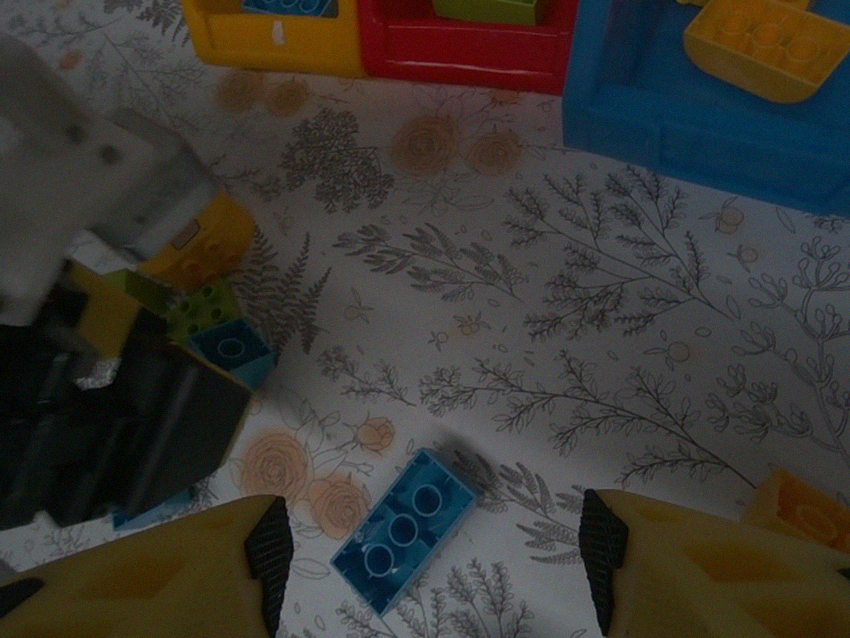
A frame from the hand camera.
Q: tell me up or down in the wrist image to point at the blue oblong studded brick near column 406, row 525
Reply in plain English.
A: Shift down.
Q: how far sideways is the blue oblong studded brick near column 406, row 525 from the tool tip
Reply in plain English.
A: 0.010 m to the left, roughly.
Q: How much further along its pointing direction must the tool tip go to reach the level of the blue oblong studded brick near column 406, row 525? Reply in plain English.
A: Estimated 0.094 m.
